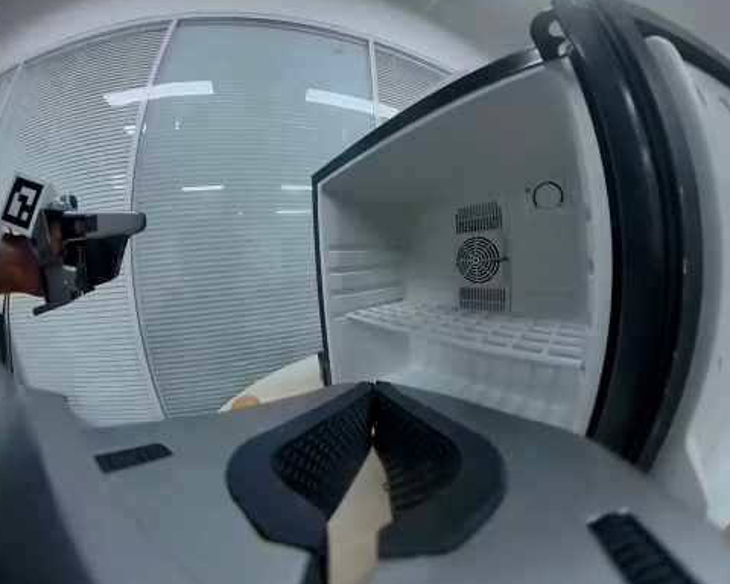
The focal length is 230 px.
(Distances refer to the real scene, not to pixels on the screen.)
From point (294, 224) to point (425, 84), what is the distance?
1.229 metres

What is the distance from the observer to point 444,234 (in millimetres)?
426

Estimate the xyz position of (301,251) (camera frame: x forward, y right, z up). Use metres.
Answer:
(0.944, -0.267, 0.168)

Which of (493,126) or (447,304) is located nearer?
(493,126)

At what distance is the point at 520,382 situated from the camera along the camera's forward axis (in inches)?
13.32

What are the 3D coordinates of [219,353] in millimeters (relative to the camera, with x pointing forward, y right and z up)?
(855, -593, -258)

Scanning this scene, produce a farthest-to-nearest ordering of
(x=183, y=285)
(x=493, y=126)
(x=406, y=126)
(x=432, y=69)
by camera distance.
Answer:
(x=432, y=69) → (x=183, y=285) → (x=406, y=126) → (x=493, y=126)

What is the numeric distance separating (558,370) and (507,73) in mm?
393

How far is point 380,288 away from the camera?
18.57 inches

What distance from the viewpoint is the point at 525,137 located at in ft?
0.606

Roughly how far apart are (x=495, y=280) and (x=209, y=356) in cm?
102.4

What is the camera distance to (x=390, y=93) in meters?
1.001

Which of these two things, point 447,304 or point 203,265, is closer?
point 447,304

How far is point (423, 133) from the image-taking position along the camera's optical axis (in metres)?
0.207

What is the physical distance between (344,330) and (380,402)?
12.99 inches

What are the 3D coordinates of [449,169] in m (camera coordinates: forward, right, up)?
(0.302, 0.126, 0.183)

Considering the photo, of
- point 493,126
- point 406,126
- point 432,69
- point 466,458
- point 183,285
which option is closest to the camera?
point 466,458

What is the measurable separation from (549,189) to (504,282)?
164 millimetres

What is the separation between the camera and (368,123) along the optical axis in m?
0.980

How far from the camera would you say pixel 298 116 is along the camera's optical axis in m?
0.852

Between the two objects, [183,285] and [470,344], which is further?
[183,285]

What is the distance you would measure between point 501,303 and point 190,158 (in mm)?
1141

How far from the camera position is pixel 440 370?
0.474 meters
